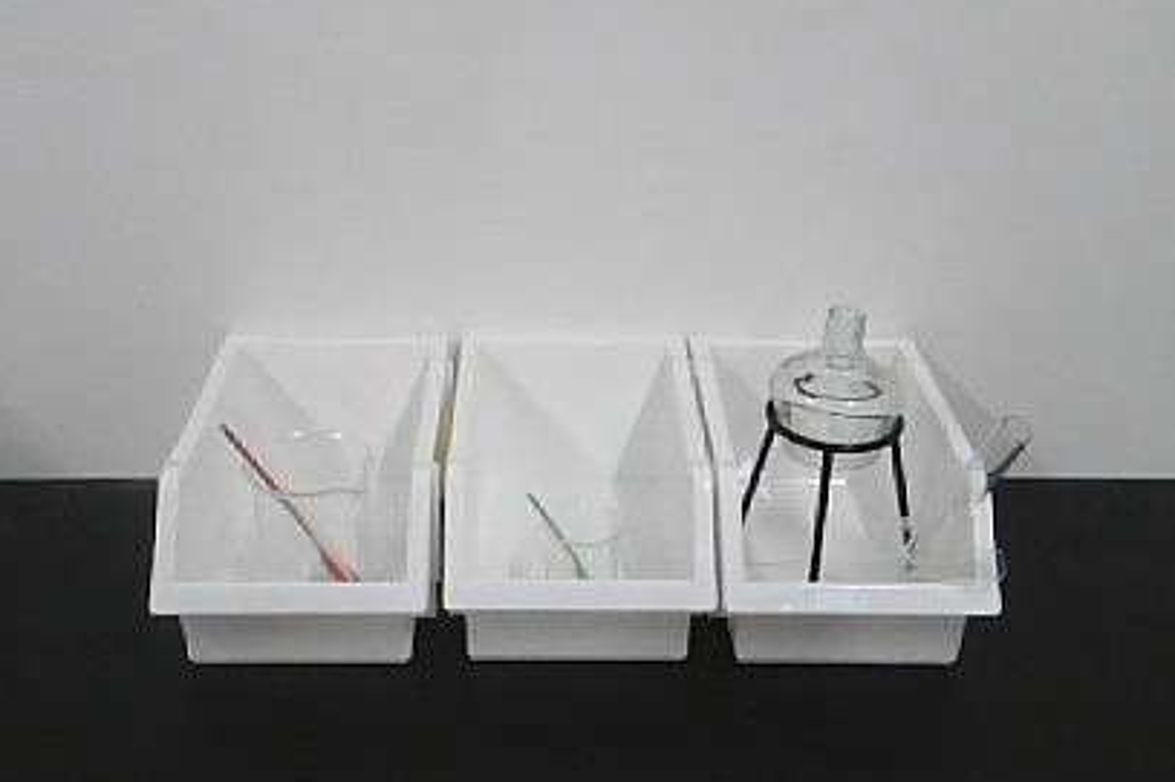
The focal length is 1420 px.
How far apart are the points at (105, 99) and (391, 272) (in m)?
0.215
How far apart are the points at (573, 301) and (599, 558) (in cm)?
17.9
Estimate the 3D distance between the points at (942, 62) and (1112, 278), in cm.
20.5
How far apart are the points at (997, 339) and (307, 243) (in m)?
0.478
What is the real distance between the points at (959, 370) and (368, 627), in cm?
45.3
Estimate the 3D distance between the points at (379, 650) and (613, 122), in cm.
36.4
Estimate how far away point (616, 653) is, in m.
0.832
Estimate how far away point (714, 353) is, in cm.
97.2
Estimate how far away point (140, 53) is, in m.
0.902
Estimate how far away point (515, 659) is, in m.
0.832
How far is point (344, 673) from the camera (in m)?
0.832
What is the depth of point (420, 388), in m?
0.971
